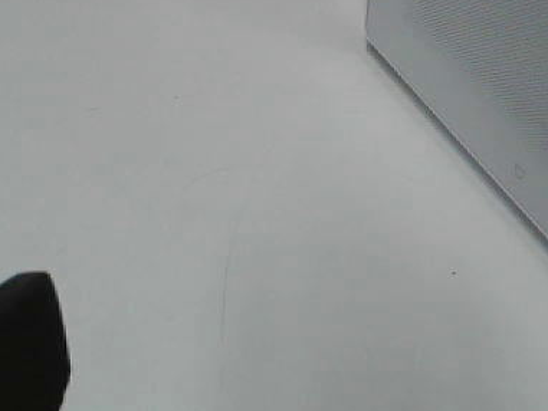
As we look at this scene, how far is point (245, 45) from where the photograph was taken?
1.790 ft

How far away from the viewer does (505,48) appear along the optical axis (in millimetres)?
391

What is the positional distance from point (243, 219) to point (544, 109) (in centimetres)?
19.0

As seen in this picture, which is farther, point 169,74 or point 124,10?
point 124,10

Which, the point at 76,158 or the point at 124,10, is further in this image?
the point at 124,10

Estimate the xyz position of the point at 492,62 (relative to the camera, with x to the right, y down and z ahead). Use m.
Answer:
(0.129, -0.085, 0.407)

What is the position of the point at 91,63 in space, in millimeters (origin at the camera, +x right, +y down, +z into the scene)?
(-133, -105, 534)

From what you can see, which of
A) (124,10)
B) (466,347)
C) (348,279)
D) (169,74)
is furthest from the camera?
(124,10)

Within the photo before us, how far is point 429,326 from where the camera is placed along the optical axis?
39.5cm

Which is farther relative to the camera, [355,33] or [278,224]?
[355,33]

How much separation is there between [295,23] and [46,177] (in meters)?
0.224

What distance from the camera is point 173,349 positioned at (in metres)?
0.392

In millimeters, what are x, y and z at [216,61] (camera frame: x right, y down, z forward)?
(-43, -109, 534)

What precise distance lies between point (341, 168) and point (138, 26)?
211mm

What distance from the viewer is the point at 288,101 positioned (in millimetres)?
507

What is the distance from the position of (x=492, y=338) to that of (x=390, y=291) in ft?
0.204

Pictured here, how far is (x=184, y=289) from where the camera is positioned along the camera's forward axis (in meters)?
0.414

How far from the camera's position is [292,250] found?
1.407ft

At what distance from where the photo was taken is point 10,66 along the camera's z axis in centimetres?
53.3

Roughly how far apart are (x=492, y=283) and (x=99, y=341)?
0.729ft

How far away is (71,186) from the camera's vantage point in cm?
46.4

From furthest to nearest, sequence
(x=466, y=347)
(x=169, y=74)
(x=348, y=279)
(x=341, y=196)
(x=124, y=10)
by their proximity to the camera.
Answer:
(x=124, y=10) → (x=169, y=74) → (x=341, y=196) → (x=348, y=279) → (x=466, y=347)

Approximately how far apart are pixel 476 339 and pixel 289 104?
21.3cm
